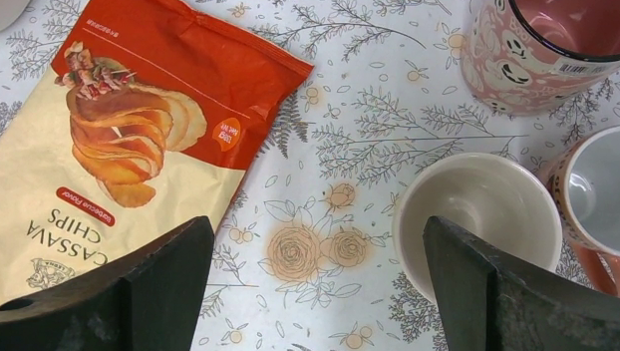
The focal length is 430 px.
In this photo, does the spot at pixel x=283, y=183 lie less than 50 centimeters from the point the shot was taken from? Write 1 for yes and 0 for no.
1
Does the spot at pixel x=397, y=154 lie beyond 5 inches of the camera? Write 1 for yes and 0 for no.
1
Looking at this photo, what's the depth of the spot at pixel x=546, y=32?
~30.8 centimeters
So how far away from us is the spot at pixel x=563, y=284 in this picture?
~8.6 centimeters
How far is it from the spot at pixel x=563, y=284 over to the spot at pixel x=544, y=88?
~19.1 centimeters
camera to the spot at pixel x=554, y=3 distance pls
~28.9 centimeters
